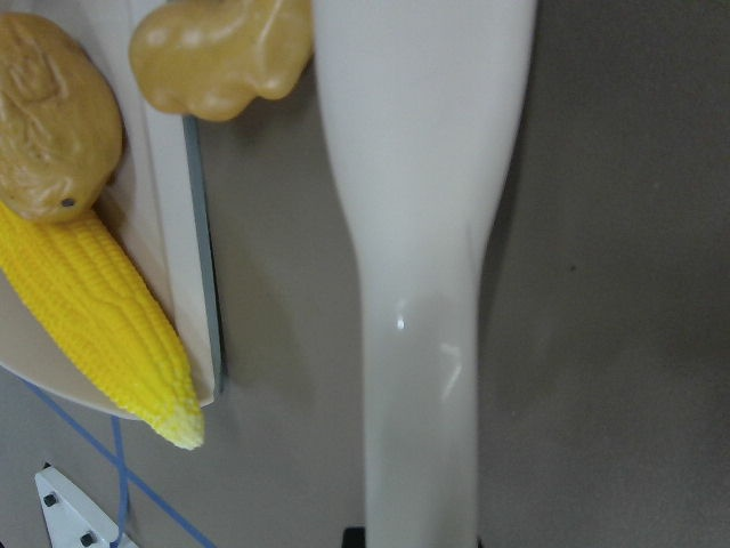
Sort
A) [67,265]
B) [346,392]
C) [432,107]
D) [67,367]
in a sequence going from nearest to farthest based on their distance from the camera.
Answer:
[432,107]
[346,392]
[67,265]
[67,367]

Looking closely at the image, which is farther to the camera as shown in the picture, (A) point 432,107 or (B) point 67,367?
(B) point 67,367

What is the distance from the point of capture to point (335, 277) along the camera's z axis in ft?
0.668

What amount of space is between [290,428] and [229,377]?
0.043 meters

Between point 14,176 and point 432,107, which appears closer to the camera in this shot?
point 432,107

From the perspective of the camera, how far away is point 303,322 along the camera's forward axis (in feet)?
0.730

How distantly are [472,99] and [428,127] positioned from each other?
0.012 m

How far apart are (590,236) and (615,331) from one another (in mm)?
28

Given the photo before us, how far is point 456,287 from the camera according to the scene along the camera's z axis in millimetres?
122

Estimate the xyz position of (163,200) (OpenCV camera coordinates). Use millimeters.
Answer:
(-96, -34, 250)

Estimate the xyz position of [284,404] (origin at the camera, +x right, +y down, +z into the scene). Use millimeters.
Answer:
(-39, 62, 248)

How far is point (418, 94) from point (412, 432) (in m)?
0.075

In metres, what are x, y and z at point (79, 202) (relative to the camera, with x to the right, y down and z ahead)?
(-0.132, -0.032, 0.242)

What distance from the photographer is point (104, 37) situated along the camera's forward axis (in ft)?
0.799

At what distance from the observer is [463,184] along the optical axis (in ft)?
0.395

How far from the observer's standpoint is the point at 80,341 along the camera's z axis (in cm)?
24.2

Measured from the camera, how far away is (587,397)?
15.6cm

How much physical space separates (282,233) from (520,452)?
0.121 meters

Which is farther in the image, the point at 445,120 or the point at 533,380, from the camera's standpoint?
the point at 533,380

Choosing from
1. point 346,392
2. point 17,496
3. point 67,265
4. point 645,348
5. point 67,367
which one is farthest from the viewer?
point 17,496

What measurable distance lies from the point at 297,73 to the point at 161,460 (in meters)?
0.285

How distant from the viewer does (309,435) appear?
244 mm

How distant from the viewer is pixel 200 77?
16.7 cm
